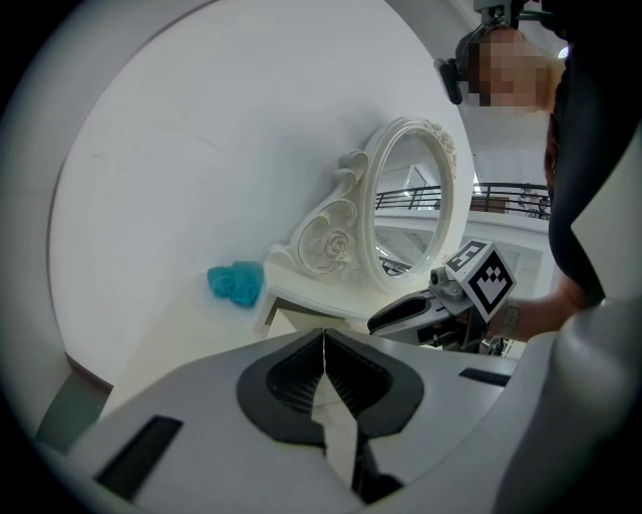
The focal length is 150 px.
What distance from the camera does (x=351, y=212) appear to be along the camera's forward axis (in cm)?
34.7

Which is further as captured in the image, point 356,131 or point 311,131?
point 356,131

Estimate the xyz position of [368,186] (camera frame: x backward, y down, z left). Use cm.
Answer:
(-34.1, -16.8, -11.2)

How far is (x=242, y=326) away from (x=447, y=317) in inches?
11.85

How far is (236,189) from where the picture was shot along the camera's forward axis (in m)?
0.278

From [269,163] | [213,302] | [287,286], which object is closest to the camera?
[287,286]

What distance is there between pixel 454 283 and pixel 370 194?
27.1 centimetres

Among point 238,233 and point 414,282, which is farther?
point 414,282

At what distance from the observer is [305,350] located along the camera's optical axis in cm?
7.8

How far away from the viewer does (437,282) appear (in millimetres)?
181

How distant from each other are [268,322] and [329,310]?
98mm

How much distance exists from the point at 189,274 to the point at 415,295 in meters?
0.439

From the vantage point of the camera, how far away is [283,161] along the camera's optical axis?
0.304 m

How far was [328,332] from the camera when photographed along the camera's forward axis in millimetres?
98

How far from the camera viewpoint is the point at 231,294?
0.251m

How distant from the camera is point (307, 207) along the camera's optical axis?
13.82 inches

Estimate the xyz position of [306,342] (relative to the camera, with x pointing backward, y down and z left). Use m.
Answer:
(-0.084, 0.053, 0.010)

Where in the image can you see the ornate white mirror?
[411,202]
